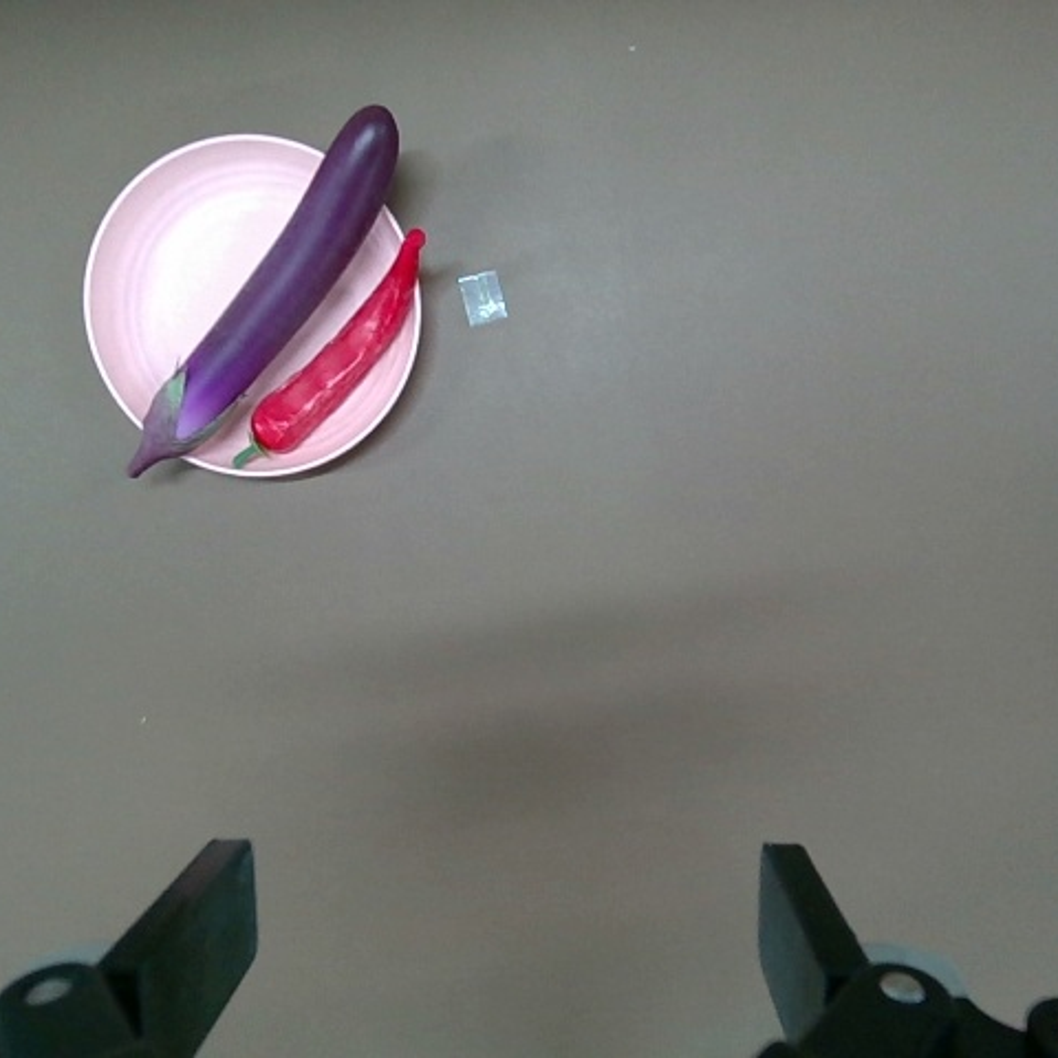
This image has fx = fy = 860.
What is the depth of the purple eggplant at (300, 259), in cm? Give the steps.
Physical span ≈ 23.3 cm
Endpoints: (159, 462), (395, 124)
Span in the image = √((395 - 159)² + (462 - 124)²) = 412 px
Depth = focal length × physical span / span in the image = 860 × 23.3 / 412 = 48.6 cm
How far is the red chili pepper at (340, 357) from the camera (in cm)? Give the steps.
Physical span ≈ 14.8 cm
Endpoints: (254, 457), (418, 269)
Span in the image = √((418 - 254)² + (457 - 269)²) = 249 px
Depth = focal length × physical span / span in the image = 860 × 14.8 / 249 = 51.1 cm
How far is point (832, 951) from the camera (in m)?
0.115
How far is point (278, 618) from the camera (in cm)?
54.6
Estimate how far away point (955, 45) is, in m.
0.514
